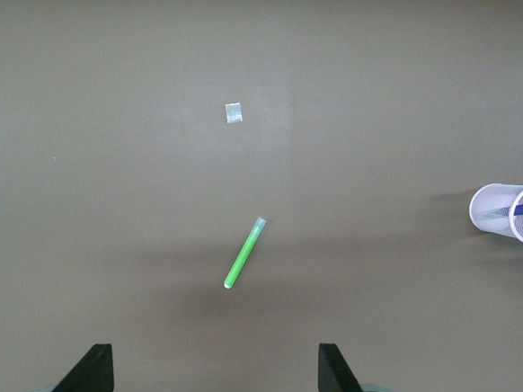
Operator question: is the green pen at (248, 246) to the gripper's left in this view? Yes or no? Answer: no
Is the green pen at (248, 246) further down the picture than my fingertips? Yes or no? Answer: no
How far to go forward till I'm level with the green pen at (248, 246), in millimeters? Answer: roughly 414 mm
